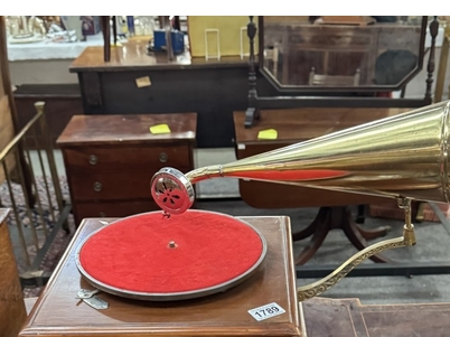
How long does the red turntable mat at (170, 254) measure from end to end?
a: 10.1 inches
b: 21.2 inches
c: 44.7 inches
a
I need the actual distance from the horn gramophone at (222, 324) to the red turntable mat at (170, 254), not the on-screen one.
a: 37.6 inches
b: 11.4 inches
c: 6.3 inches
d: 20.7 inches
c
